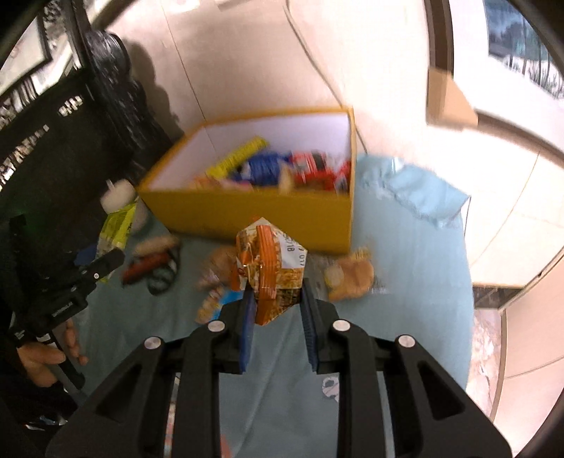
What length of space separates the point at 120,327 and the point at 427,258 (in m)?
0.498

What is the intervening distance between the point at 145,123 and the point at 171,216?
27.6 centimetres

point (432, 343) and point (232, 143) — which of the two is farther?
point (232, 143)

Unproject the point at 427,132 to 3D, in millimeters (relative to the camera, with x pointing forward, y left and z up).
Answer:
(306, -276, 183)

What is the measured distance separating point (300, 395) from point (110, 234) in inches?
10.75

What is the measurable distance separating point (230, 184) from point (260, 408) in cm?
32.6

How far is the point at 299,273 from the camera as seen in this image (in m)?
0.109

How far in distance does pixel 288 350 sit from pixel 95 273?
0.724 feet

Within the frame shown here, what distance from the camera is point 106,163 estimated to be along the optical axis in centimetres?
39.8

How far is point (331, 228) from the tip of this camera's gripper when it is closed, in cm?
12.5

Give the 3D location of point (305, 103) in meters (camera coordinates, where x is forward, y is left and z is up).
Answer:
(0.355, -0.047, 0.239)

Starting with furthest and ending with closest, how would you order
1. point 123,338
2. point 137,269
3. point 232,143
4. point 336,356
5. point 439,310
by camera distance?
point 232,143 > point 137,269 > point 123,338 > point 439,310 > point 336,356

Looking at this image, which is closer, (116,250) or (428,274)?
(116,250)

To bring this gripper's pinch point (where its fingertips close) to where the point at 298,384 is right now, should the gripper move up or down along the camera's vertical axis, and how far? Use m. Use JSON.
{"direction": "down", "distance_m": 0.131}

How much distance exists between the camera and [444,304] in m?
0.202

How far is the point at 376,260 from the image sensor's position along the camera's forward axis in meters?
0.267

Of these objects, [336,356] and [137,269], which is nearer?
[336,356]

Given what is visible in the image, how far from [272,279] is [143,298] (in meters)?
0.316

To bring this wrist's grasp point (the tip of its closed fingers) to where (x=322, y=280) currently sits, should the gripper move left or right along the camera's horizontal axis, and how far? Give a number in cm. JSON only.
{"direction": "right", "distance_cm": 5.3}

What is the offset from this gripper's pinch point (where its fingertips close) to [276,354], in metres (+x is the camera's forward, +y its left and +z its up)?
(0.091, 0.005, -0.106)

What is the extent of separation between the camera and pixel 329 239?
254 millimetres

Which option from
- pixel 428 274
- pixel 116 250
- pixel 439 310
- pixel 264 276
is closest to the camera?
pixel 264 276

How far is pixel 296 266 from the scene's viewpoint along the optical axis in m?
0.109

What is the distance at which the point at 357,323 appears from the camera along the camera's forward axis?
22.3 cm

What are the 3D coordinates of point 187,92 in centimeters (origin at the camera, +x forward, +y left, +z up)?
(39.3, 21.2, 31.7)

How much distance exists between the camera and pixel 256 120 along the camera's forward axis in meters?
0.386

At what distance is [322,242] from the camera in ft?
0.863
